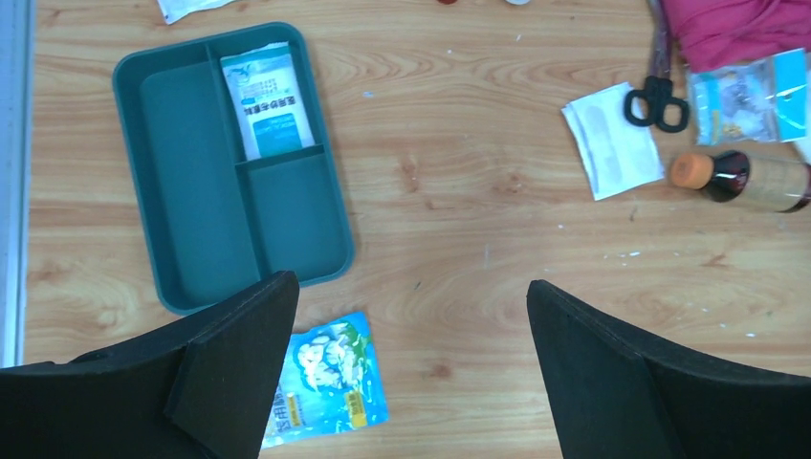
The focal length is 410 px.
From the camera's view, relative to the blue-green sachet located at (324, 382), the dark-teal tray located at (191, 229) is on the left.
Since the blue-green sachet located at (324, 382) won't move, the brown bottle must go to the left in the image to meet it.
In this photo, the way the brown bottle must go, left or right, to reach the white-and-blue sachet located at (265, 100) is left.
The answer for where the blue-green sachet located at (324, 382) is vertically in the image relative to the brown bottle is down.
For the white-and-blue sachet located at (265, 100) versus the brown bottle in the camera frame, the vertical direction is up.
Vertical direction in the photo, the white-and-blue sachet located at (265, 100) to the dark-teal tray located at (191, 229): down.
